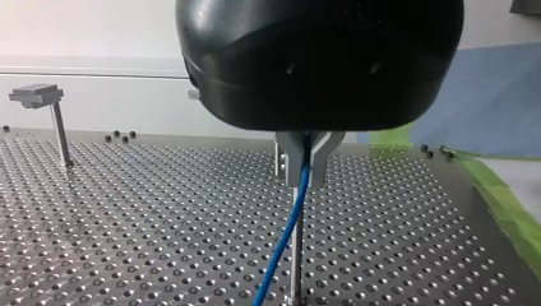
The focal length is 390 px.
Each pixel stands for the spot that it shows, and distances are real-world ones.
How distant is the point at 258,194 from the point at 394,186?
176mm

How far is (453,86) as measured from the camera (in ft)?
2.975

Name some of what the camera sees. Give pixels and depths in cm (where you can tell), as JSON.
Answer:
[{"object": "thin blue cable", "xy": [286, 236]}, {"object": "slim post", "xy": [294, 268], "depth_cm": 28.4}, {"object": "clip", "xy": [37, 94], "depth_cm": 46.9}]

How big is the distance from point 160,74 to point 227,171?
697mm

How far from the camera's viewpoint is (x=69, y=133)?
27.31 inches

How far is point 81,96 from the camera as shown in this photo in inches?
45.75

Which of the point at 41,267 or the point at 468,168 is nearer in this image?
the point at 41,267

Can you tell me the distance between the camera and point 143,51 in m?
1.340

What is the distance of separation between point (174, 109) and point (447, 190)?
2.810ft

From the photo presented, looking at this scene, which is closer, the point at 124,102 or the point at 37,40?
the point at 124,102

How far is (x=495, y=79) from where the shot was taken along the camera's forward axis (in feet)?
2.951

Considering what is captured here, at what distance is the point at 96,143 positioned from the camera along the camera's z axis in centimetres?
64.5

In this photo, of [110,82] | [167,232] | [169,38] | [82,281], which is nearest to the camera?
[82,281]

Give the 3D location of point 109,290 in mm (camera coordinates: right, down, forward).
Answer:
(-131, 99, 308)

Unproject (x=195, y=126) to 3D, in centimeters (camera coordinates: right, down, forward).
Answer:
(-23.6, -11.4, 115.7)

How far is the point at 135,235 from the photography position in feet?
1.256

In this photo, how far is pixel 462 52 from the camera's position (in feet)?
3.331

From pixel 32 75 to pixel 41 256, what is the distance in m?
1.017
